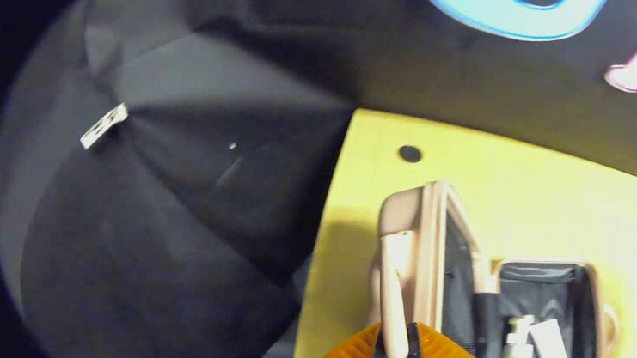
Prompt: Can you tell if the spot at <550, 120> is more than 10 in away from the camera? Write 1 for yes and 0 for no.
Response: 1

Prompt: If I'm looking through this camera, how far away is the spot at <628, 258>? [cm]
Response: 30.8 cm

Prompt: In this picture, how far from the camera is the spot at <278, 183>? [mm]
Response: 775 mm

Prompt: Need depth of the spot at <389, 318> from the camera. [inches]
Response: 4.3 in

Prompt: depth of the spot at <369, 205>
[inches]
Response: 19.6 in

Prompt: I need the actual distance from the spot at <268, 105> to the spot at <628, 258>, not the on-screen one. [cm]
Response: 95.3 cm

